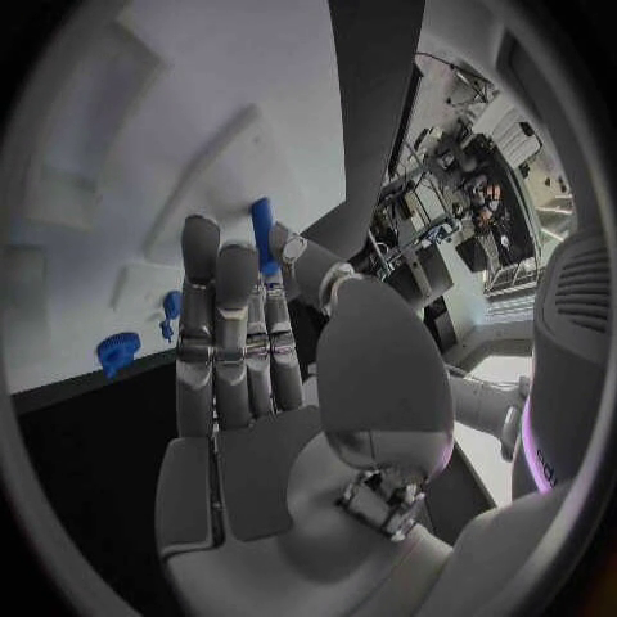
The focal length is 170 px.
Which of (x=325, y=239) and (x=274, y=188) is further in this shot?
(x=325, y=239)

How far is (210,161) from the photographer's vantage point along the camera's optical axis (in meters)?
0.075

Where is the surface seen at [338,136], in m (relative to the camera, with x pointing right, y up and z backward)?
(0.028, 0.107, -0.108)

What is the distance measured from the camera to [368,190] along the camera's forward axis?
0.733 feet

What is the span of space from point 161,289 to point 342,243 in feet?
1.205

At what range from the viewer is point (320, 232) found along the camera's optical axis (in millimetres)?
269

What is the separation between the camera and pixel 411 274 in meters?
1.123

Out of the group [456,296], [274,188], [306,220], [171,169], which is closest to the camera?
[171,169]

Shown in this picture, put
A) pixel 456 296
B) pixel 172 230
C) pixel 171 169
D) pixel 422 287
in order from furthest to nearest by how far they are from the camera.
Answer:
pixel 456 296, pixel 422 287, pixel 172 230, pixel 171 169

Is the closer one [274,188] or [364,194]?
[274,188]

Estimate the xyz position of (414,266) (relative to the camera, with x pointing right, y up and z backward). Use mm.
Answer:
(812, 240, -1096)

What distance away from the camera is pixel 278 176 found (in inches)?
4.59

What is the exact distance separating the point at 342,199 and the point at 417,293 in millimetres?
1195

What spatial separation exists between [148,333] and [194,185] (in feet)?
0.683

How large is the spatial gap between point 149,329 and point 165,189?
0.189m

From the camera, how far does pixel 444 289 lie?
3.392 feet

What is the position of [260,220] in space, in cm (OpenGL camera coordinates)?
(-3.2, 5.2, -11.9)

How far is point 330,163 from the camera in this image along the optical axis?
13.4 centimetres

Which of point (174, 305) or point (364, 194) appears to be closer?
point (174, 305)

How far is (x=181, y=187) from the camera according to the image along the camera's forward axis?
0.076 meters

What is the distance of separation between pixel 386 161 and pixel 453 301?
366.2 centimetres

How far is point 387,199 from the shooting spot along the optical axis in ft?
3.366

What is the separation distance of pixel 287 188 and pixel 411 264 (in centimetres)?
127.3
